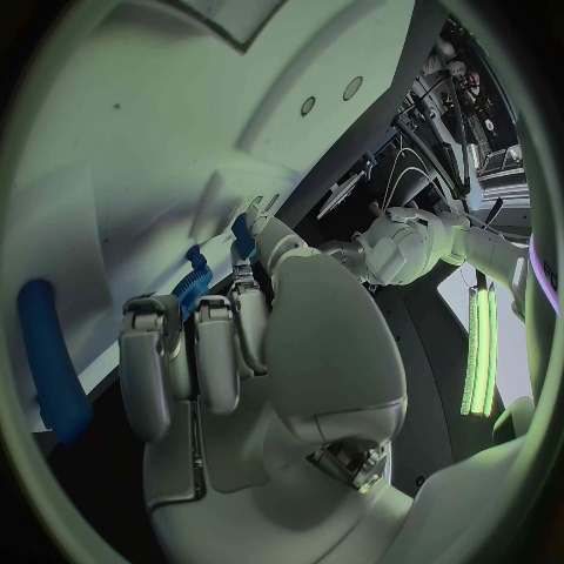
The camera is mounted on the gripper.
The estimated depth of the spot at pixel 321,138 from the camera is 129 millimeters.
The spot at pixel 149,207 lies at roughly 60 millimeters from the camera.
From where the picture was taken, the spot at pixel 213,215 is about 106 millimeters away.
